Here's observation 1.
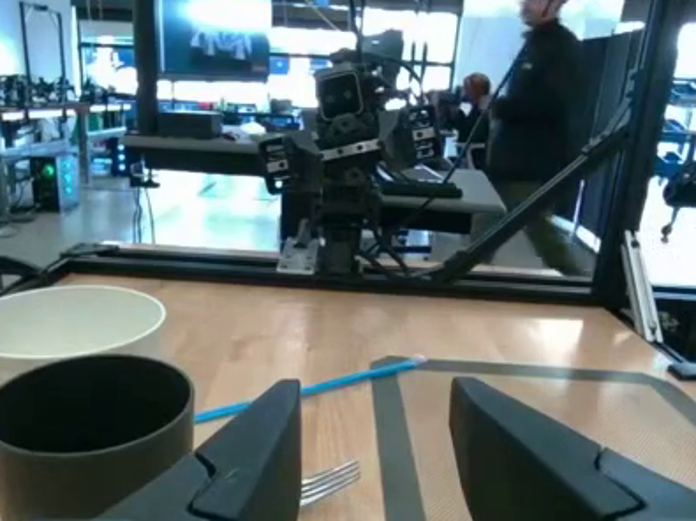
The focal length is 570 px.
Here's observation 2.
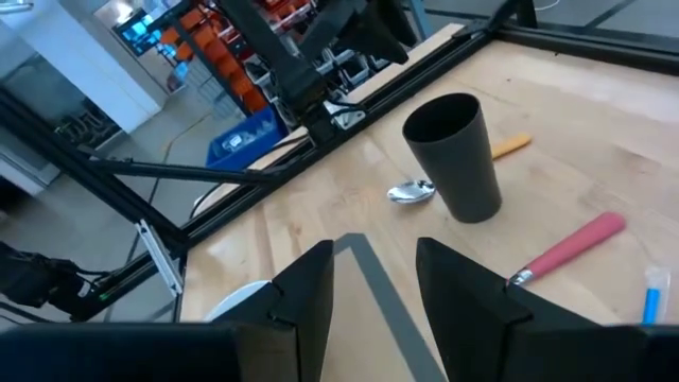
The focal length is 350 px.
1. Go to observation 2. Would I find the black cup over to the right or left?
Right
